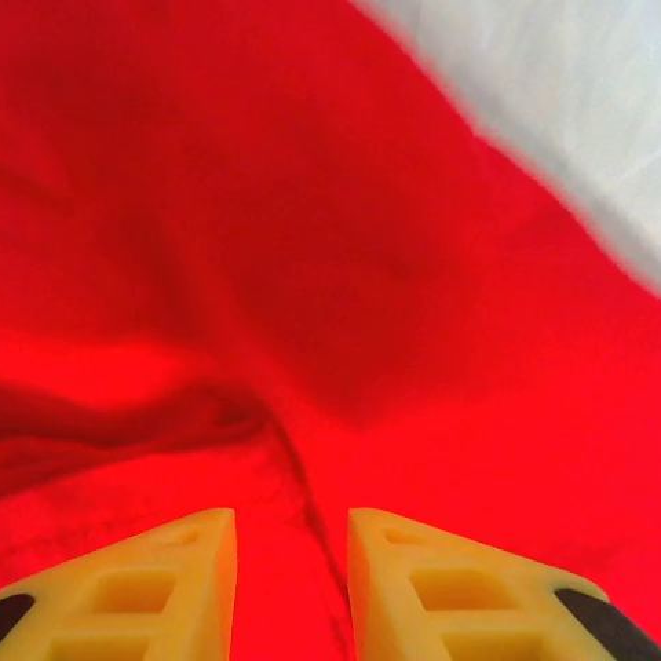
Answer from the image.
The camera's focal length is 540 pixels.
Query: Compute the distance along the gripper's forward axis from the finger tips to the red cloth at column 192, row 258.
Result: 4.3 cm
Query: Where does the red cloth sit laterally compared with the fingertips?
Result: 2.1 cm to the left
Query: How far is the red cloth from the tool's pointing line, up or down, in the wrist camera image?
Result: 3.6 cm up
